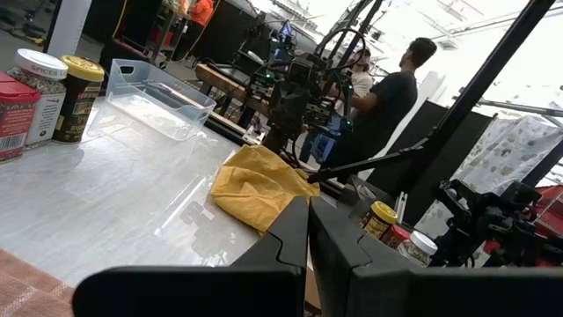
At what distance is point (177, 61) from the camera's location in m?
4.100

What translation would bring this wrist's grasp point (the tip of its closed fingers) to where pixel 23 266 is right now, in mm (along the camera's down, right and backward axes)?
(64, -216, -114)

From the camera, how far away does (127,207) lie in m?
0.342

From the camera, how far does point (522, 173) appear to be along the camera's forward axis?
2.265 m

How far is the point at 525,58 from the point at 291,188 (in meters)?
4.175

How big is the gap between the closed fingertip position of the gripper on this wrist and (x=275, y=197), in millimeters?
455

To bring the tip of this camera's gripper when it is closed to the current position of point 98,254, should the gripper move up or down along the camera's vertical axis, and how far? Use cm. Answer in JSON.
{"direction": "down", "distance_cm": 7.0}

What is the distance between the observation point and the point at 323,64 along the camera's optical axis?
62.6 cm

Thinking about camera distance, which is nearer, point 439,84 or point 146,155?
point 146,155

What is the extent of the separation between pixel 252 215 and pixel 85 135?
0.279 m

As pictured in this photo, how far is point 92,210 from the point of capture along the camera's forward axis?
31.1 centimetres

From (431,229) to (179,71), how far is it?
3788mm

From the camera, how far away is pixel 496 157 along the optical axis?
2.546m

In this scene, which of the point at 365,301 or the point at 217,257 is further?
the point at 217,257

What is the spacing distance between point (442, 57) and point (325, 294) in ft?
16.146

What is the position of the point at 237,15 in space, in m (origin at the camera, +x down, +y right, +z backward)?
(-1.974, -0.621, -3.842)

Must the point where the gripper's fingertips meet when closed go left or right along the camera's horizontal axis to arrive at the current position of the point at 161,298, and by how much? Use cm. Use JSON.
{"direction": "left", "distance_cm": 2.5}

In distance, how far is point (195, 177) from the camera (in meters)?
0.488

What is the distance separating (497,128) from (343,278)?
340.9cm

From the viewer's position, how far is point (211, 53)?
13.066ft

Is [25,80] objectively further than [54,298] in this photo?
Yes

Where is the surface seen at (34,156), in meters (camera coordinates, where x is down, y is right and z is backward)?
(-0.006, -0.296, -0.334)

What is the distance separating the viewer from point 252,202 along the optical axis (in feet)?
1.474

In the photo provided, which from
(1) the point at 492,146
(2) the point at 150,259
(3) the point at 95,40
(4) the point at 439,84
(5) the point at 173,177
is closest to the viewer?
(2) the point at 150,259

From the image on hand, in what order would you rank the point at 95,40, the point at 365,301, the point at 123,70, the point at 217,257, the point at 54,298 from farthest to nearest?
the point at 95,40
the point at 123,70
the point at 217,257
the point at 54,298
the point at 365,301

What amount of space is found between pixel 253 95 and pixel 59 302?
1.532ft

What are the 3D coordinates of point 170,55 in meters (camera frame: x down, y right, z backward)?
(-1.514, -1.635, -4.082)
